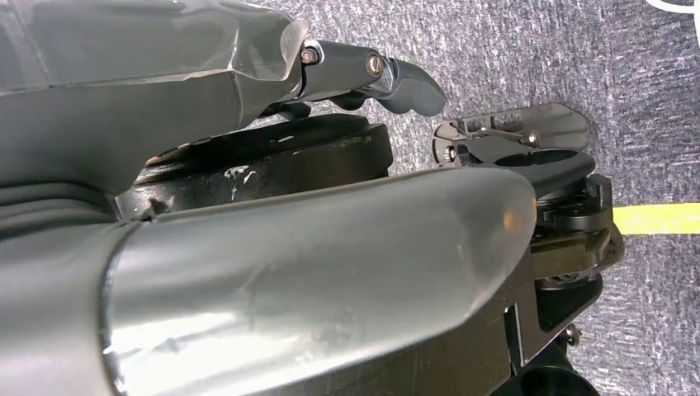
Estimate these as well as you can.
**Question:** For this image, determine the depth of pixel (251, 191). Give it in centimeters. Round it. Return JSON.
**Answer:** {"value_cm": 12}

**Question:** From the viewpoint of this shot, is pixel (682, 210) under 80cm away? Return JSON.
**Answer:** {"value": true}

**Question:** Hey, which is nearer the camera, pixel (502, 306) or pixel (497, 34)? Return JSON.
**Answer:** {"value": "pixel (502, 306)"}

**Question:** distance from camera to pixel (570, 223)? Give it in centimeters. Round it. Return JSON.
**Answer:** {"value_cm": 21}

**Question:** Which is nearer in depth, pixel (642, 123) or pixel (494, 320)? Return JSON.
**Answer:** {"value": "pixel (494, 320)"}

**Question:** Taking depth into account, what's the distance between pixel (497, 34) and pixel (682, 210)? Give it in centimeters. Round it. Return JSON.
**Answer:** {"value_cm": 43}

